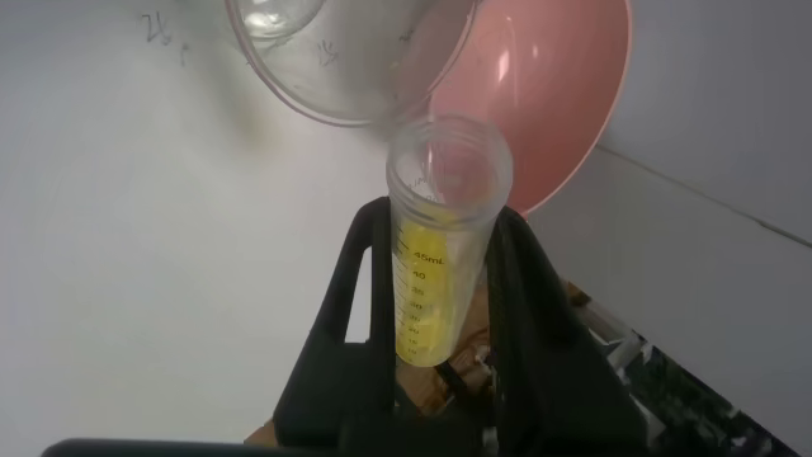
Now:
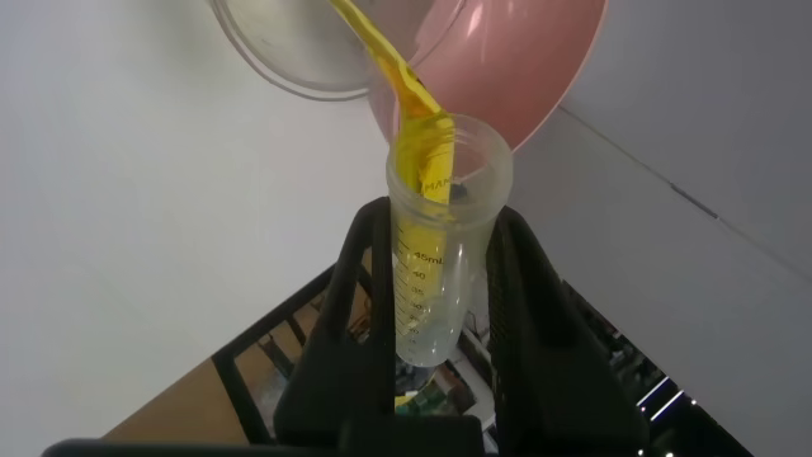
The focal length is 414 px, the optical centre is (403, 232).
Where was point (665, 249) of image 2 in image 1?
[755, 288]
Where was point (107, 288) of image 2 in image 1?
[172, 341]
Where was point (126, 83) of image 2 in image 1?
[191, 146]
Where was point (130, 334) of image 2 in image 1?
[192, 390]
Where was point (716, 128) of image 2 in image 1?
[784, 145]
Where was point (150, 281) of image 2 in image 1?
[211, 335]
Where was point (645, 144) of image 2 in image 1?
[706, 174]
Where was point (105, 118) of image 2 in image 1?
[174, 178]
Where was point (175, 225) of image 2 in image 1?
[233, 278]
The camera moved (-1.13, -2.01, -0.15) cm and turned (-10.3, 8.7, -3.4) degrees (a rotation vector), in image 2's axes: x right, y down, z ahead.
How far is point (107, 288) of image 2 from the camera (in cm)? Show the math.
Match in image 1: (172, 341)
Lens distortion: small
With the camera's turn undone = (172, 341) rotated by (10.3, -8.7, 3.4) degrees = (85, 255)
Disparity in y = 255 − 288 = -33 px
Pixels from centre = 255 − 232 = 23 px
Depth = (focal length × move down − pixels from centre × move ahead) / disparity = (414 × (-2.01) − 23 × (-0.15)) / (-33) = (-832.14 − (-3.45)) / (-33) = -828.69 / (-33) = 25.1 cm
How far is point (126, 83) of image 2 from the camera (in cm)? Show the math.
Match in image 1: (191, 146)
Lens distortion: small
With the camera's turn undone = (191, 146) rotated by (10.3, -8.7, 3.4) degrees = (96, 34)
Disparity in y = 34 − 83 = -49 px
Pixels from centre = 34 − 232 = -198 px
Depth = (focal length × move down − pixels from centre × move ahead) / disparity = (414 × (-2.01) − (-198) × (-0.15)) / (-49) = (-832.14 − 29.7) / (-49) = -861.84 / (-49) = 17.6 cm
